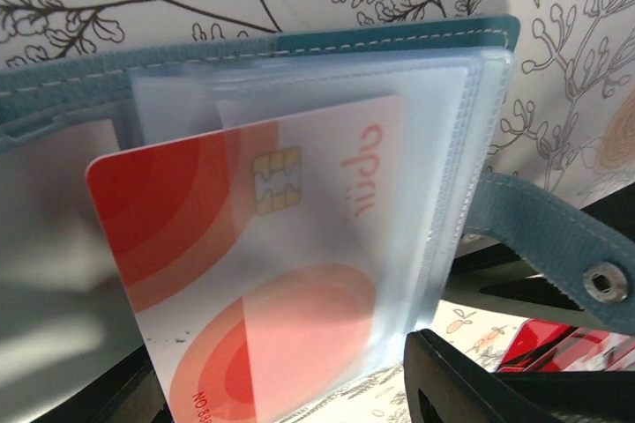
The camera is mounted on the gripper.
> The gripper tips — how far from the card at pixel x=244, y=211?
~0.047 m
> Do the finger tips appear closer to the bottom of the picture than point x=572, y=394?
no
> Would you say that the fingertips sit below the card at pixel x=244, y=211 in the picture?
yes
